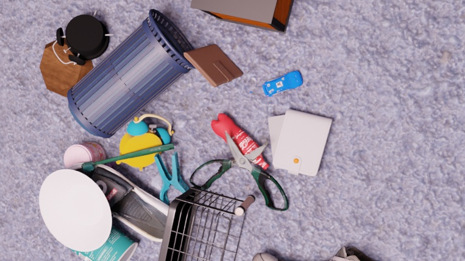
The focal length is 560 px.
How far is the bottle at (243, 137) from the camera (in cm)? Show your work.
Opposite edges: (213, 120), (267, 168)
Physical size parallel to the image plane ≈ 14.2 cm
Apparent size = √((267 - 213)² + (168 - 120)²) = 72 px
Depth = focal length × physical size / apparent size = 560 × 14.2 / 72 = 110.4 cm
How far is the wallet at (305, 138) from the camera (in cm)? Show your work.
Opposite edges: (309, 113), (292, 174)
Physical size parallel to the image plane ≈ 12.0 cm
Apparent size = √((309 - 292)² + (174 - 113)²) = 63 px
Depth = focal length × physical size / apparent size = 560 × 12.0 / 63 = 106.7 cm
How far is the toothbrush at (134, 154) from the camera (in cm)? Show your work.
Opposite edges: (81, 168), (174, 147)
Physical size parallel to the image plane ≈ 19.0 cm
Apparent size = √((174 - 81)² + (168 - 147)²) = 95 px
Depth = focal length × physical size / apparent size = 560 × 19.0 / 95 = 112.0 cm
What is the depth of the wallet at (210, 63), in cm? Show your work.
Opposite edges: (184, 53), (243, 73)
Physical size parallel to the image plane ≈ 11.7 cm
Apparent size = √((243 - 184)² + (73 - 53)²) = 62 px
Depth = focal length × physical size / apparent size = 560 × 11.7 / 62 = 105.7 cm
